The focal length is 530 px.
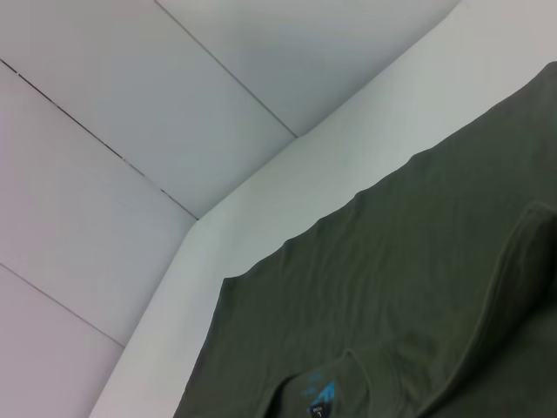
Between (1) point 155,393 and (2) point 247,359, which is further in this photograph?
(1) point 155,393

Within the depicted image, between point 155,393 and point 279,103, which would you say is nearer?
point 155,393

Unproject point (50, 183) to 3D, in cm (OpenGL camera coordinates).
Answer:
(-47.3, 5.7, -107.9)

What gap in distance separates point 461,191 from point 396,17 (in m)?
0.474

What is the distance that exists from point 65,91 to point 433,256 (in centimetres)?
93.7

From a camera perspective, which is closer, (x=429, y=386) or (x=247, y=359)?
(x=429, y=386)

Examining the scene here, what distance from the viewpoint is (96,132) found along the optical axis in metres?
1.175

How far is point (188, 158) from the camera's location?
116.4cm

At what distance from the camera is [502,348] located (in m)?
0.321

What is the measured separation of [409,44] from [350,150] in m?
0.233

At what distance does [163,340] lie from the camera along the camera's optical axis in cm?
88.2

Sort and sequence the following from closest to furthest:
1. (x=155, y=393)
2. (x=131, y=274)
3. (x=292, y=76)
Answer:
(x=155, y=393)
(x=292, y=76)
(x=131, y=274)

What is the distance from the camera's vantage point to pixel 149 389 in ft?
2.561

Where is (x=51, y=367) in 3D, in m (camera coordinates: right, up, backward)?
(-0.409, -0.276, -0.939)

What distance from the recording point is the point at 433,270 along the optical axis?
0.441 metres

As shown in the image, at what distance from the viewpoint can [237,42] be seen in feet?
3.129

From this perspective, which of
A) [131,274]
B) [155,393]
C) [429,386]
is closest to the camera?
[429,386]

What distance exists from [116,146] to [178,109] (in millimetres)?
205

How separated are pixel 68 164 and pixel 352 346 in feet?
2.846

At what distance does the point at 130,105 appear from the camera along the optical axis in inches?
43.57

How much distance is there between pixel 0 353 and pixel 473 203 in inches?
31.88

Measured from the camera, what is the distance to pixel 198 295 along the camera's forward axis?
0.892m

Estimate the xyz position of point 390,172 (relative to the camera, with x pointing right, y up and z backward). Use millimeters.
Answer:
(127, 46, -630)
